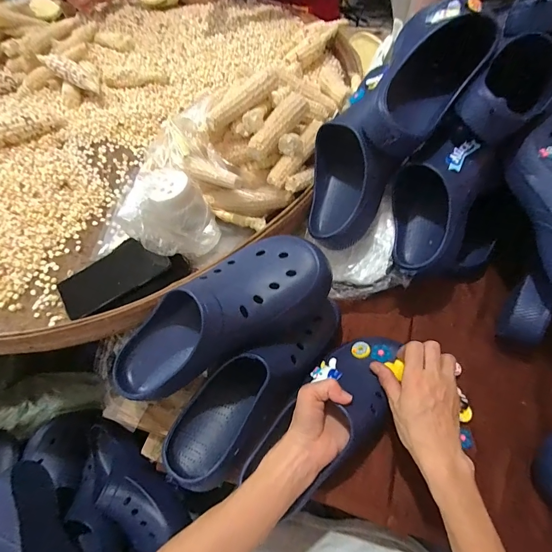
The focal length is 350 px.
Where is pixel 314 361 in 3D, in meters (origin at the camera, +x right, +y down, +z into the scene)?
(0.053, 0.115, 0.468)

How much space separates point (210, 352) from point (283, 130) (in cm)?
34.4

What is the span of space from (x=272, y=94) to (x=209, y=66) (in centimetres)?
46.0

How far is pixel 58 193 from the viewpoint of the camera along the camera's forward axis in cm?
68.9

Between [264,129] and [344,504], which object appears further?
[264,129]

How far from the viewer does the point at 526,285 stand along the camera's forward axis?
1.520ft

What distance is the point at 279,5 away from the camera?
1.038 metres

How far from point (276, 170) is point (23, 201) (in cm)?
52.3

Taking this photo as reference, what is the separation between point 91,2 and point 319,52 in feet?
2.212

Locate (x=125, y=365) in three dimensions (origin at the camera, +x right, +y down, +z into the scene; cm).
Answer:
(-19.8, 11.8, 45.6)

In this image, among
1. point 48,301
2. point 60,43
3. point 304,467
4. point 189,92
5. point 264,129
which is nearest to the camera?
point 304,467

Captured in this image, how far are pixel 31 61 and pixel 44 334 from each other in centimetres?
89.3

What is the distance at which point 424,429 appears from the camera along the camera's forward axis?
1.181 ft

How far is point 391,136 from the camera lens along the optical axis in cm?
43.4

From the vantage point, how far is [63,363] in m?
1.105

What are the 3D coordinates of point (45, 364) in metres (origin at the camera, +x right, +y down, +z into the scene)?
(-0.714, 0.273, 1.069)

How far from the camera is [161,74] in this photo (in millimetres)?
879

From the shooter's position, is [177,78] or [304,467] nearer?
[304,467]

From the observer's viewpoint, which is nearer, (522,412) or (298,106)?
(522,412)

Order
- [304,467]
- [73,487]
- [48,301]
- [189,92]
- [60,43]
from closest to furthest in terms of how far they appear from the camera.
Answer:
[304,467] < [48,301] < [73,487] < [189,92] < [60,43]

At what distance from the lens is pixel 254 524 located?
1.154 feet

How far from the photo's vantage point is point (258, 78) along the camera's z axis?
1.723 feet

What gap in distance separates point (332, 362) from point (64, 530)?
0.623 metres
